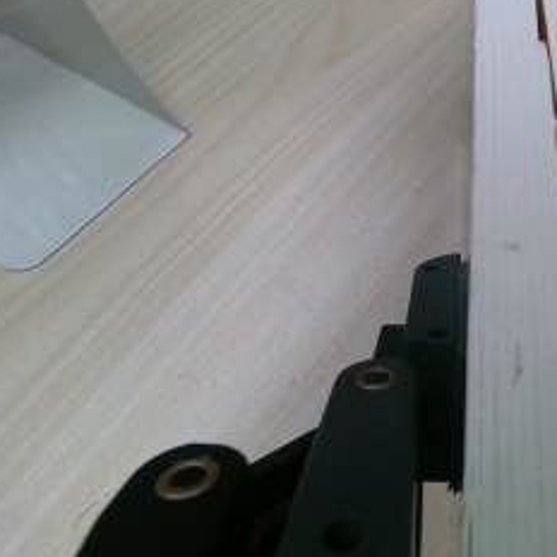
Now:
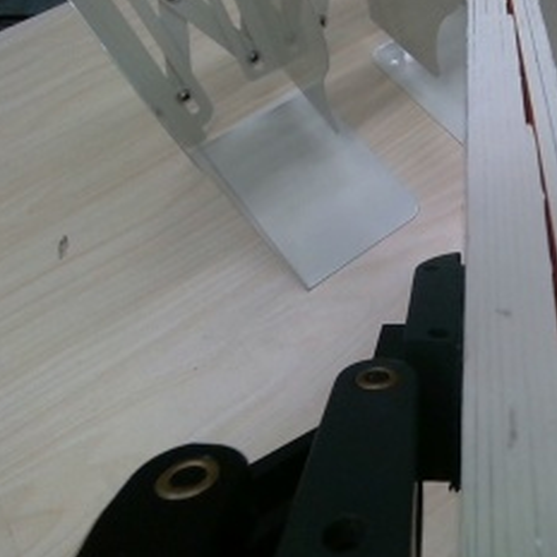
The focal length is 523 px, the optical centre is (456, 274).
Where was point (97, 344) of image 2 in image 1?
out of view
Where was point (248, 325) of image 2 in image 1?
out of view
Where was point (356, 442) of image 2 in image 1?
on the gripper
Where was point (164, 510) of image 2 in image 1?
on the gripper
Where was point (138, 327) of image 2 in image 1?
out of view
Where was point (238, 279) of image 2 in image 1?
out of view
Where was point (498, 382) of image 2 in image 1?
moved
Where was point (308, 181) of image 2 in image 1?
out of view
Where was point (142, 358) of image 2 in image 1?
out of view
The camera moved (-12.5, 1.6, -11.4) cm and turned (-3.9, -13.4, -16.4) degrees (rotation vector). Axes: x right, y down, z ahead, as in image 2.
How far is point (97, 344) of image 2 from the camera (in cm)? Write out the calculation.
Same point in image 1: out of view, so can't triangulate
Estimated depth ≈ 29.1 cm
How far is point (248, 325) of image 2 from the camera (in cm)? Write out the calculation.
Same point in image 1: out of view, so can't triangulate
Estimated depth ≈ 29.3 cm
